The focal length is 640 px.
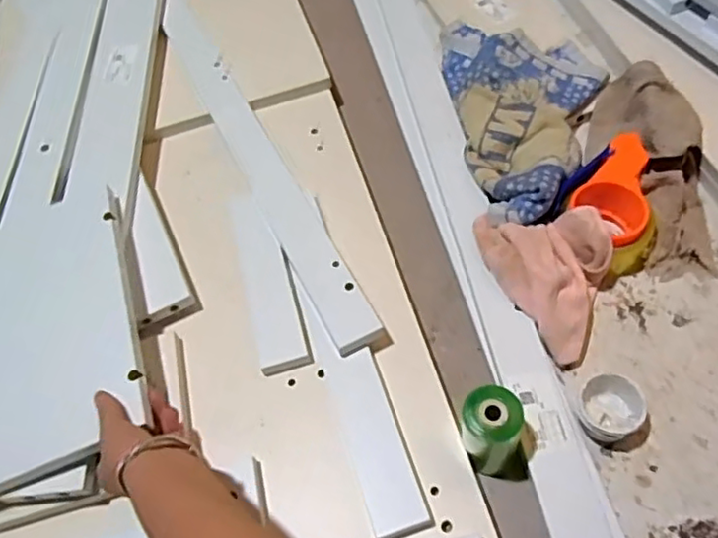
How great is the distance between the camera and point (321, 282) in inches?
25.50

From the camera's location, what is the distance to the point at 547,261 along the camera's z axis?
632 millimetres

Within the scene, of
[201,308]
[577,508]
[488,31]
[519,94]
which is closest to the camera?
[577,508]

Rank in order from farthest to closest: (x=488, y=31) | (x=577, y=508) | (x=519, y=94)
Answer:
(x=488, y=31) > (x=519, y=94) > (x=577, y=508)

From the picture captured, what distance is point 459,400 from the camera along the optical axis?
2.100 ft

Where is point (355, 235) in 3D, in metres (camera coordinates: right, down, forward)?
(-0.004, -0.039, 0.727)

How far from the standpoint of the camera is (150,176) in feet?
2.624

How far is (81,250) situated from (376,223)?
1.067 ft

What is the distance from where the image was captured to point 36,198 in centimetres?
70.5

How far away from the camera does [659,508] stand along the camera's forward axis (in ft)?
1.823

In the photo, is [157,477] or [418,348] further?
[418,348]

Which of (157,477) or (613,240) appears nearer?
(157,477)

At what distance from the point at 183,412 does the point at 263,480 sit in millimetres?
108

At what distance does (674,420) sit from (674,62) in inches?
18.69

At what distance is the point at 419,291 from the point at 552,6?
49.1 centimetres

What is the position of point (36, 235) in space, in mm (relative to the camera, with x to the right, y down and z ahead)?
(-346, -35, 682)

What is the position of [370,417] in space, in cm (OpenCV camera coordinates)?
(1.1, 14.0, 59.7)

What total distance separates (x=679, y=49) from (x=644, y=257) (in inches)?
12.20

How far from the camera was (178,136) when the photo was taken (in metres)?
0.817

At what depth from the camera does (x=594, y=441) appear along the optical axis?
0.598 m

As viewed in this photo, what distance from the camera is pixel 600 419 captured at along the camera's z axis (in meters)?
0.586

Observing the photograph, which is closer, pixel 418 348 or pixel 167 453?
pixel 167 453

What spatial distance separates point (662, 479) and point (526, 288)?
0.686 feet
